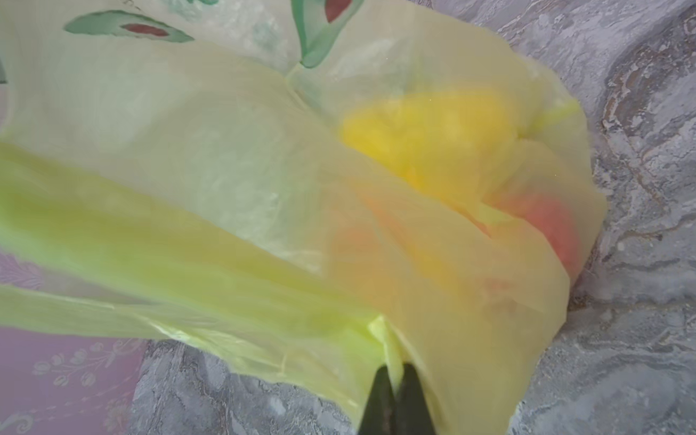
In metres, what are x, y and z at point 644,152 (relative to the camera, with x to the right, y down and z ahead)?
(0.202, -0.041, 0.218)

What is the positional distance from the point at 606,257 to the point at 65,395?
2.968 ft

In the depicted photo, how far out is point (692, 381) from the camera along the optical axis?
0.578 feet

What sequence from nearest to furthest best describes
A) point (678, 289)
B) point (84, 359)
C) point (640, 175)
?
point (678, 289) < point (640, 175) < point (84, 359)

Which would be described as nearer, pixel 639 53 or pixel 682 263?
pixel 682 263

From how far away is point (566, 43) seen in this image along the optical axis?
0.285 metres

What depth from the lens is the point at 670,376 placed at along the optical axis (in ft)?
0.602

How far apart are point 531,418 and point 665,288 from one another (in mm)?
112

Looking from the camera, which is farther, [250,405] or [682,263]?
[250,405]

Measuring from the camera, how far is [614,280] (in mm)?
215

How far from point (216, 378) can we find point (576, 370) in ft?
1.563

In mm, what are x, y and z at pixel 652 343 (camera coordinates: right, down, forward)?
(175, 68, 193)

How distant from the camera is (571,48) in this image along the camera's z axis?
0.280m

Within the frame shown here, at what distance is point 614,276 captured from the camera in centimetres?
21.5

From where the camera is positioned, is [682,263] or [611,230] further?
[611,230]

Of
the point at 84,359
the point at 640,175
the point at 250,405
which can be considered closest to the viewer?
the point at 640,175

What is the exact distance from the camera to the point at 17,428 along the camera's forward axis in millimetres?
706

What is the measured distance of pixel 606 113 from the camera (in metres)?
0.244

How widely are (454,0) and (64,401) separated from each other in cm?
91.2

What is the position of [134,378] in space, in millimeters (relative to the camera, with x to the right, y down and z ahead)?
(-429, 303, 836)

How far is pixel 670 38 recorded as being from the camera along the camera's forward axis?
223 mm

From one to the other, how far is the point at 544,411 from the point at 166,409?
59.7cm

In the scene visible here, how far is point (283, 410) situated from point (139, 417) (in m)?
0.418
